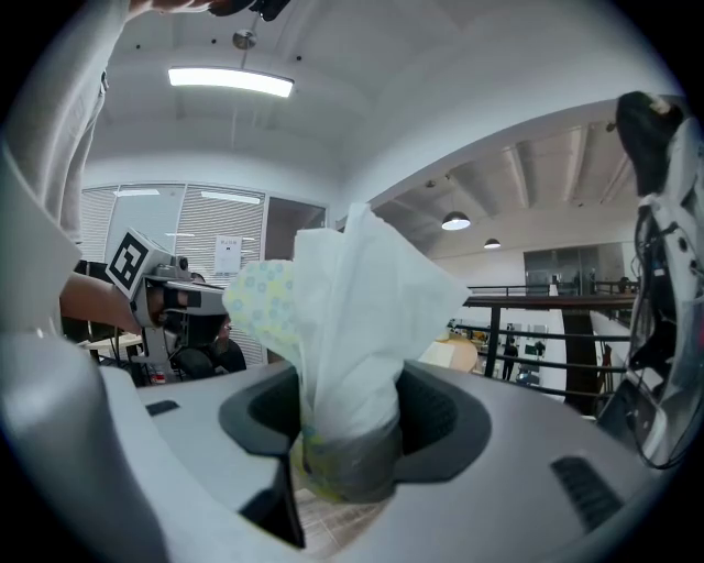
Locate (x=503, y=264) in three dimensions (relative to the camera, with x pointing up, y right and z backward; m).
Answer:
(0.556, 5.029, -4.459)

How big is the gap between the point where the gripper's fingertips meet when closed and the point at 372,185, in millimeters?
2169

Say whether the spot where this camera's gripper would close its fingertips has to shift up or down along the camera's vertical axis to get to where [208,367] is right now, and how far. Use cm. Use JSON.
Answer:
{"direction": "down", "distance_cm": 66.2}

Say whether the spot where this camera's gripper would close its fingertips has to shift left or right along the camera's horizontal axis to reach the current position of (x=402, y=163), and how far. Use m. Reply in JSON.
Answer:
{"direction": "right", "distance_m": 0.505}

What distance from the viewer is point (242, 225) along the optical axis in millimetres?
1823

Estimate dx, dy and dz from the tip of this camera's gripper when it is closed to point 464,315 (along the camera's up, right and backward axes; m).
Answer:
(-1.177, 3.997, -5.157)

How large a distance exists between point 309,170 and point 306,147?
472 mm

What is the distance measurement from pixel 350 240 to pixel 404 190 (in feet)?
6.30

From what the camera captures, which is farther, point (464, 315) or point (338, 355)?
point (464, 315)

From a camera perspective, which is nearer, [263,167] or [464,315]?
[263,167]

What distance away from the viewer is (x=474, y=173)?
273.3 centimetres

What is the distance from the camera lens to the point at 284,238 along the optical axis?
4137mm

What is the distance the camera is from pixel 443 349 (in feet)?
1.75

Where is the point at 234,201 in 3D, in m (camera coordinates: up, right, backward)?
(1.025, -1.538, -1.755)

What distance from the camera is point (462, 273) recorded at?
18.803 ft

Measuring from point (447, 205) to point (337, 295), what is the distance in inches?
207.31

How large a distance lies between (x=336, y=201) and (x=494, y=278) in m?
5.72

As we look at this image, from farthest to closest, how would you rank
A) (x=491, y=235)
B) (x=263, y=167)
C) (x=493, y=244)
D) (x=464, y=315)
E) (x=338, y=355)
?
(x=464, y=315) > (x=491, y=235) > (x=493, y=244) > (x=263, y=167) > (x=338, y=355)

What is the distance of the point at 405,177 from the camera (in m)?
1.44

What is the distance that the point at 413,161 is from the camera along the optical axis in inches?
53.12

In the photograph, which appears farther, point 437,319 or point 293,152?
point 293,152

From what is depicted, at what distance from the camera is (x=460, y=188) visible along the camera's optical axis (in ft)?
10.88

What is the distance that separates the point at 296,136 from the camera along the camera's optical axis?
84.93 inches

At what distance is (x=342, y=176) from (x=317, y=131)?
0.91m

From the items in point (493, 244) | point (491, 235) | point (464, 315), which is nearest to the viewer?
point (493, 244)

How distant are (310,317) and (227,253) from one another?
7.472ft

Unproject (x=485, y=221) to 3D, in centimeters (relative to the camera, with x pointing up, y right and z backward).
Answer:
(202.0, 447.6, -458.8)
